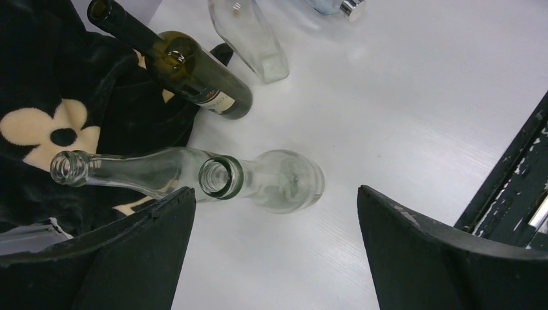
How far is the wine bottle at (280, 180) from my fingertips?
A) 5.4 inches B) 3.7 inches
A

